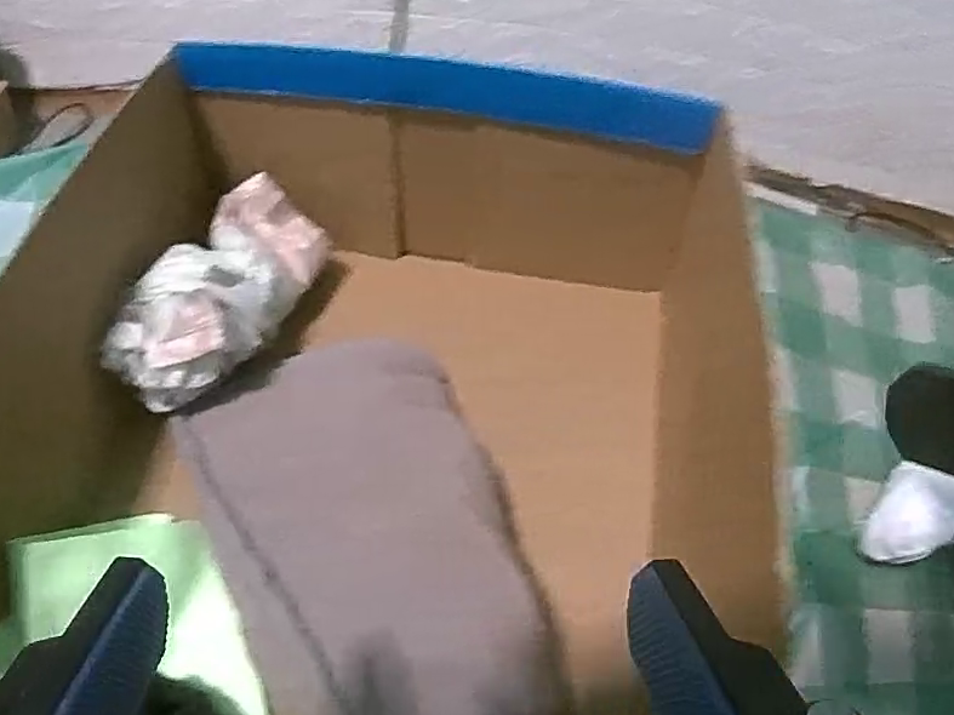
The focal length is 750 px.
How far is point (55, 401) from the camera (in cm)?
24.5
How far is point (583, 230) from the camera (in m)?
0.312
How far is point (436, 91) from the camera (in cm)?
27.2
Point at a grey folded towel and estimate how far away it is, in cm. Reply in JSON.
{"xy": [387, 571], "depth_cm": 22.6}
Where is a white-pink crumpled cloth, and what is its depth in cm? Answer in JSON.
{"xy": [217, 304], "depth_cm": 27.2}
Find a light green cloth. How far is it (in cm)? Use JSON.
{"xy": [204, 618], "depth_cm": 24.9}
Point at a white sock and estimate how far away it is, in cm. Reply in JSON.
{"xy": [926, 516], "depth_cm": 24.3}
